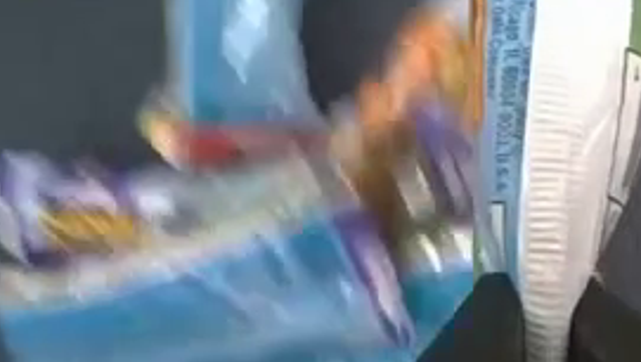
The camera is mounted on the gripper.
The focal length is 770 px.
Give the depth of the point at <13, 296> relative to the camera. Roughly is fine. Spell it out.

Twenty-one centimetres

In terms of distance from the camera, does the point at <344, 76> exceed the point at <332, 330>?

Yes

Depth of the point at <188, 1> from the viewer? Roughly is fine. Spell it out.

Twenty centimetres

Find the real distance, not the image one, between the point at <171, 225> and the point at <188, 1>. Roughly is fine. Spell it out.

Six centimetres

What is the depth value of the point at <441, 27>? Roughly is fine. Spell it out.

Eighteen centimetres

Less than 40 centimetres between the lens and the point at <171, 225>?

Yes

